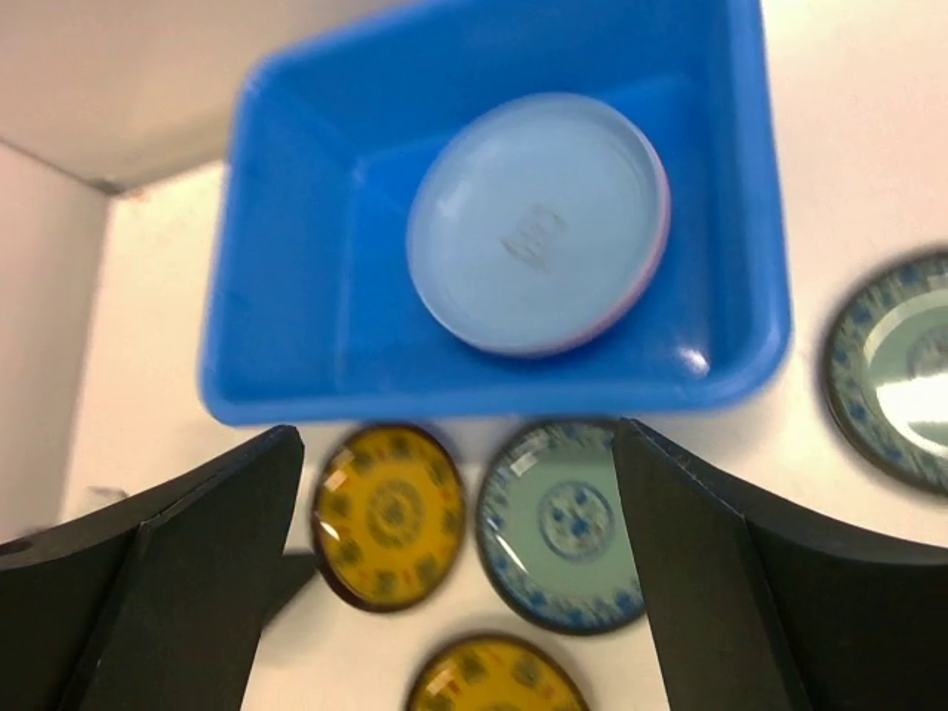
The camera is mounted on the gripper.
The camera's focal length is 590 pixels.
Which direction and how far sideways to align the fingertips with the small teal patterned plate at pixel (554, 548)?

Looks like 60 mm to the right.

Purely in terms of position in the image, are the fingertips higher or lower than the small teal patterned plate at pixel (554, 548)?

In the image, the fingertips appear higher than the small teal patterned plate at pixel (554, 548).

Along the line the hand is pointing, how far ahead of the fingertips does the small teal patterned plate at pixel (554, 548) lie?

Looks like 80 mm.

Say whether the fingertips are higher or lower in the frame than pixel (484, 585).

The fingertips are higher in the frame.

